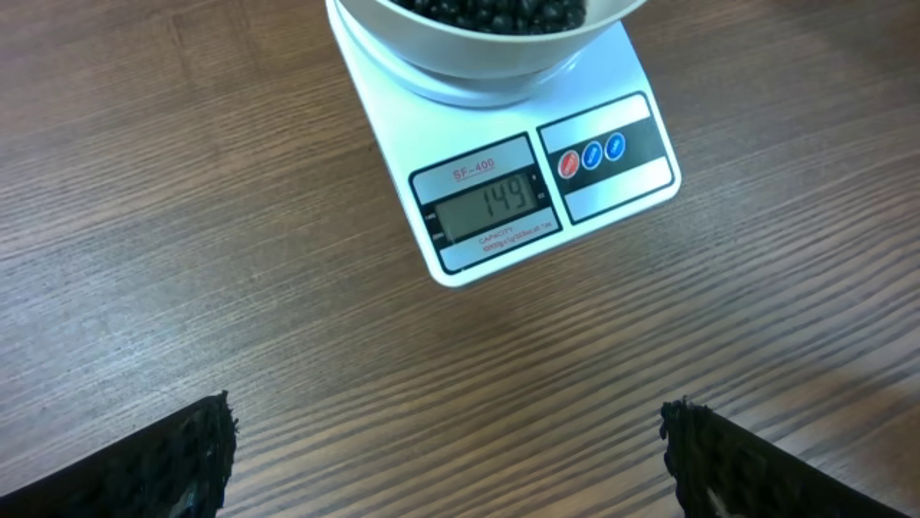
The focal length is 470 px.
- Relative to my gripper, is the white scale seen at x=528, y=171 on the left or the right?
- To bring the tool in line with the white scale seen at x=528, y=171, nudge it right.
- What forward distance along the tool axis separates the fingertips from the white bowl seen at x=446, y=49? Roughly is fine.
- Counting only the direction the gripper points, the white bowl seen at x=446, y=49 is ahead of the jaw tips by 12 centimetres.
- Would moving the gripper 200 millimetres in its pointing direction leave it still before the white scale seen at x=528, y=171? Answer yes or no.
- No.
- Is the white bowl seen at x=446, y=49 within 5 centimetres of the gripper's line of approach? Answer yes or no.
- No.
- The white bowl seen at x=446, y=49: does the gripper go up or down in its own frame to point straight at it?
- In the gripper frame, the vertical direction toward the white bowl seen at x=446, y=49 is up.
